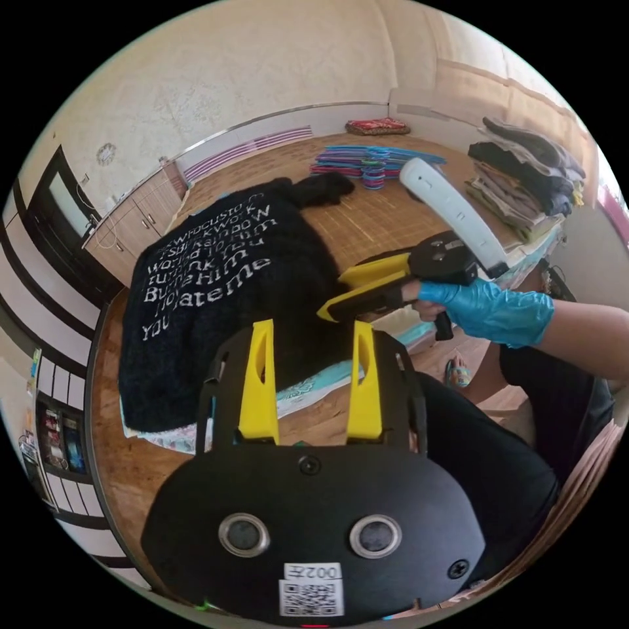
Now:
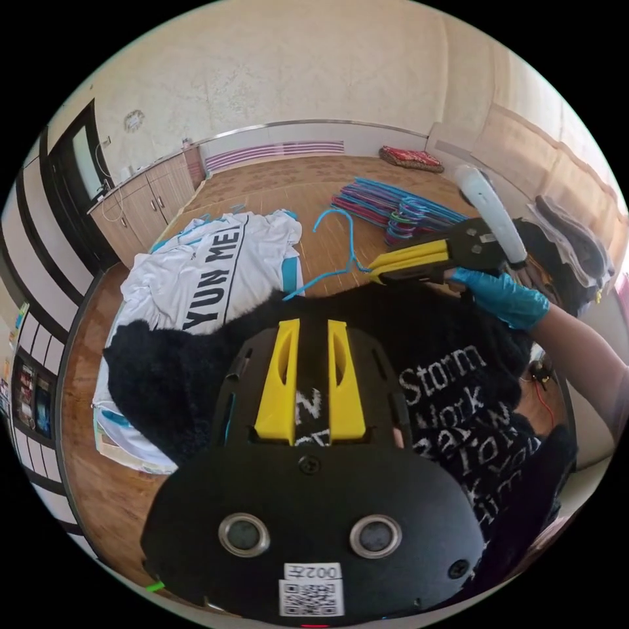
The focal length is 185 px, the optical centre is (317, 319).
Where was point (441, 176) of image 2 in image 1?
[409, 136]
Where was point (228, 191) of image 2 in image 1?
[215, 190]
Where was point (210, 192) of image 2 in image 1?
[198, 196]
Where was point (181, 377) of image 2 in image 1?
[205, 308]
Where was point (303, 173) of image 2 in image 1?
[278, 159]
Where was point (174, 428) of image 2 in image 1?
[201, 351]
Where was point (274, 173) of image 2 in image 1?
[252, 167]
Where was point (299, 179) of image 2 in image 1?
[276, 164]
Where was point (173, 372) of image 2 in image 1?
[197, 306]
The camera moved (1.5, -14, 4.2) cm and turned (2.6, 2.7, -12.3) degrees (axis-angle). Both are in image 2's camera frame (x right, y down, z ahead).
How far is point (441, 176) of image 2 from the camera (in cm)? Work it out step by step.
Match in image 1: (409, 136)
Lens distortion: too large to triangulate
Depth ≈ 117.1 cm
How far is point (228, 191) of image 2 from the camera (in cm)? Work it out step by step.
Match in image 1: (215, 190)
Lens distortion: too large to triangulate
Depth ≈ 82.2 cm
